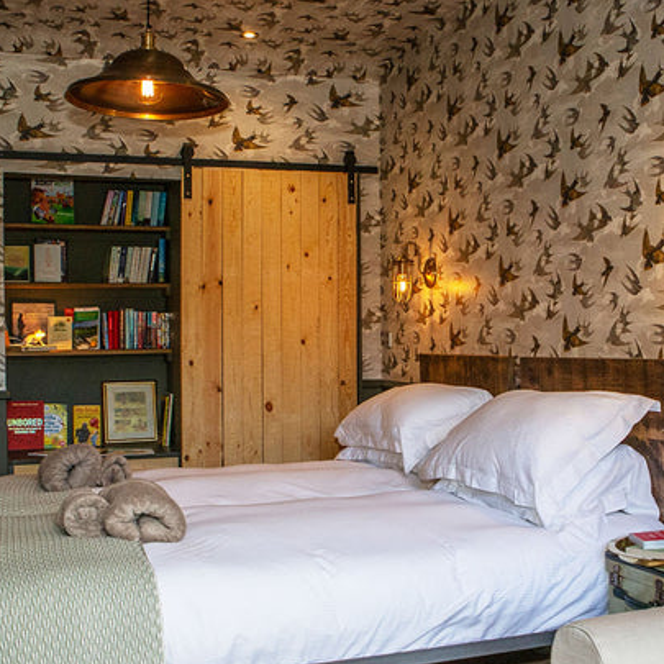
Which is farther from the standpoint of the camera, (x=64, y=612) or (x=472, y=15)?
(x=472, y=15)

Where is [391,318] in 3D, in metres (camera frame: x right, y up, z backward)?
(0.35, 0.08, -5.64)

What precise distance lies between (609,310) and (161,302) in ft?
10.2

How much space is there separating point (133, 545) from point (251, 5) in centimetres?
297

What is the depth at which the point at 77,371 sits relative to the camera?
18.6 feet

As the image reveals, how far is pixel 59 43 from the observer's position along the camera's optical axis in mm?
5222

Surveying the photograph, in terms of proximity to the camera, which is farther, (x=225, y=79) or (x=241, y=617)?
(x=225, y=79)

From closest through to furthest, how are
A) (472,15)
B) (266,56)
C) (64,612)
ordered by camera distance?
1. (64,612)
2. (472,15)
3. (266,56)

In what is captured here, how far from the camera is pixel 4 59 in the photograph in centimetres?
529

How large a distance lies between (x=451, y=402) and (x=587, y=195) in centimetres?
105

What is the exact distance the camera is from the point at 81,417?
5617 mm

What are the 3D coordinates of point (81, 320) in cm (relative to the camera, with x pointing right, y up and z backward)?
(-144, 7, -551)

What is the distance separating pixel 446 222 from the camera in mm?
4872

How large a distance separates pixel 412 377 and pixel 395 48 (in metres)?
1.88

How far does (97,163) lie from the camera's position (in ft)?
17.8

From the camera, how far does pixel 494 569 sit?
111 inches

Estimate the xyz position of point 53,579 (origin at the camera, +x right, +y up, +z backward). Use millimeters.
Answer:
(-679, -604, -2365)

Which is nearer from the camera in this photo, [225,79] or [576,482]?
[576,482]

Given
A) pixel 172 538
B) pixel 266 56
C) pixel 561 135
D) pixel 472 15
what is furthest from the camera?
pixel 266 56

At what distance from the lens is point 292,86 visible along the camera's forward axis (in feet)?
18.7

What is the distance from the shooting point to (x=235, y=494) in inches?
145

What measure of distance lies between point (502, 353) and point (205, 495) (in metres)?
1.53

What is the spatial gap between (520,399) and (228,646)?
145 centimetres
